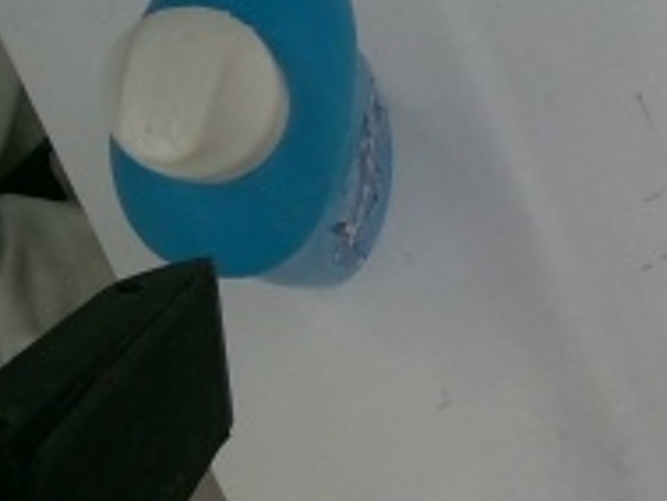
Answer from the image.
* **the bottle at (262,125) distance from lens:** 15.3 centimetres.
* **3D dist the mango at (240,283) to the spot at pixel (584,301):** Mango not visible.
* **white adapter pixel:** No white adapter in view.
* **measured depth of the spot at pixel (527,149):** 32.9 centimetres.
